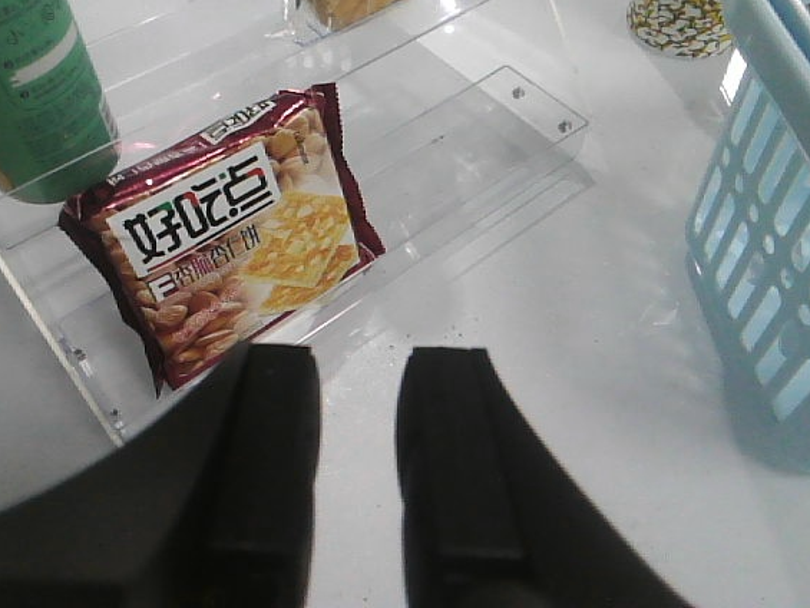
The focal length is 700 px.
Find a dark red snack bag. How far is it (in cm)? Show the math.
Location: (227, 231)
Edges: (114, 298), (344, 162)
Span in pixels = √((344 − 114)² + (298 − 162)²) = 267 px
True span ≈ 13.2 cm
Distance from the camera = focal length × true span / span in pixels = 700 × 13.2 / 267 = 34.6 cm
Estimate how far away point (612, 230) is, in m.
0.452
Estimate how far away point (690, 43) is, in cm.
54.2
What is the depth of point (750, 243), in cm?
35.0
